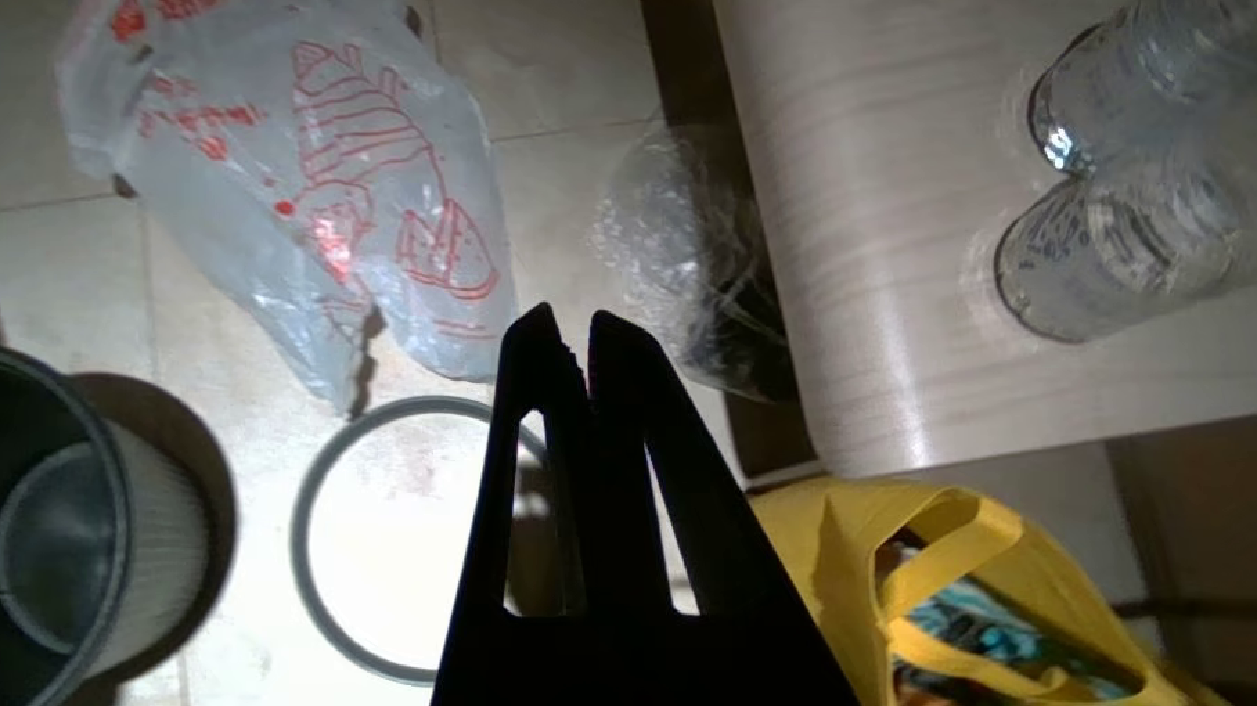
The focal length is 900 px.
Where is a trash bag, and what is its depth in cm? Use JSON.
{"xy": [262, 98], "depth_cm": 76.0}
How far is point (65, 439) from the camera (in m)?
0.78
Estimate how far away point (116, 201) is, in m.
0.85
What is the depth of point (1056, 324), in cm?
42.9
